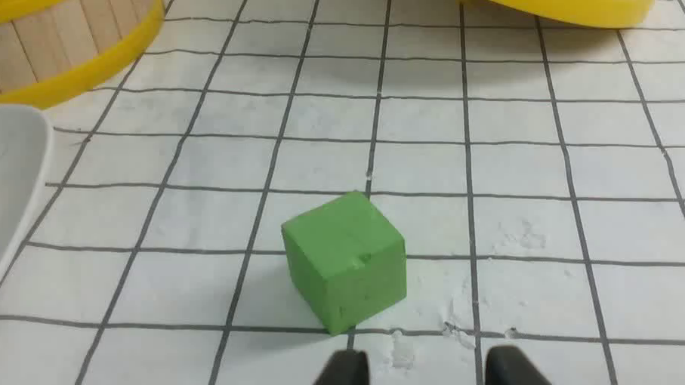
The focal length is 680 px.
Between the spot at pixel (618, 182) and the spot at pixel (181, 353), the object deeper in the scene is the spot at pixel (618, 182).
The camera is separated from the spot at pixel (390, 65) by 414 mm.
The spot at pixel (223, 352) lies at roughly 262 mm from the camera.
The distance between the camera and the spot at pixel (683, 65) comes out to 397 mm.
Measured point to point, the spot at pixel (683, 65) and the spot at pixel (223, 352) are 312 mm apart.
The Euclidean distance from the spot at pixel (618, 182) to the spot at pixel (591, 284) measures 70 mm.
